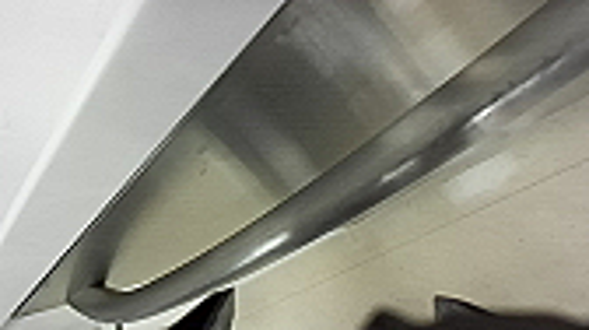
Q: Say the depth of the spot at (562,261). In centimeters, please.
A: 67.5
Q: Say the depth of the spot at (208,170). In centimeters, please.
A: 15.2
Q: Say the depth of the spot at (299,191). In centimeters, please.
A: 15.2
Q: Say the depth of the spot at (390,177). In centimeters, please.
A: 12.5
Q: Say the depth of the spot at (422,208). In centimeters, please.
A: 85.1
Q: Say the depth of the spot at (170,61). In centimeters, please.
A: 9.6
